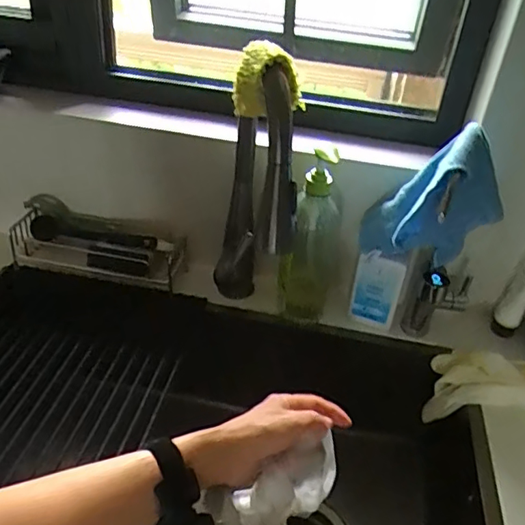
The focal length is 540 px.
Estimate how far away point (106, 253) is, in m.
0.825
